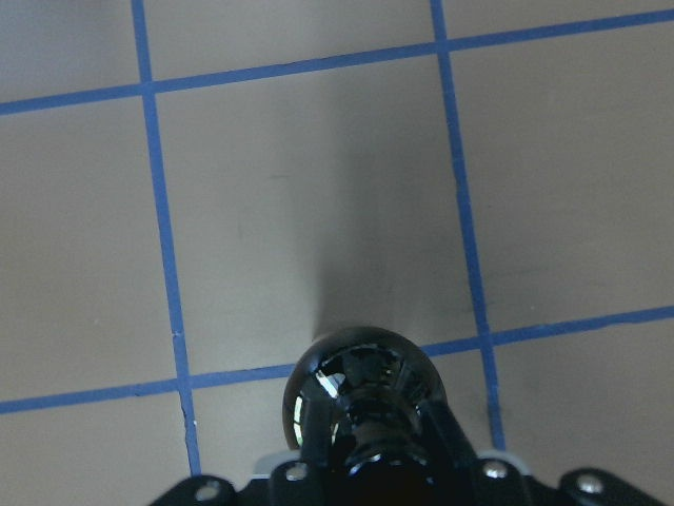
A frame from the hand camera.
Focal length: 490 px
At what distance from the camera does the point at (x=144, y=479) appear?
1. 38.5cm 2. 17.8cm
1. 38.5cm
I need to know if the point at (x=461, y=215) is closer than 20cm to the camera.
1. Yes 2. No
2. No
Distance of the point at (x=634, y=425) from the lens?
1. 38.9cm 2. 21.8cm
1. 38.9cm
How far from the point at (x=34, y=173) is the point at (x=310, y=117)?
1. 38.5cm 2. 22.5cm
2. 22.5cm
Please estimate how far the point at (x=461, y=215) lies from the point at (x=634, y=98).
1. 17.1cm 2. 30.6cm 3. 55.0cm 4. 9.5cm
1. 17.1cm
Estimate the camera's range to the point at (x=91, y=206).
1. 27.5cm 2. 38.8cm
2. 38.8cm
I'd like to know the distance between the point at (x=91, y=206) and the point at (x=144, y=479).
1. 33.8cm 2. 22.1cm
2. 22.1cm
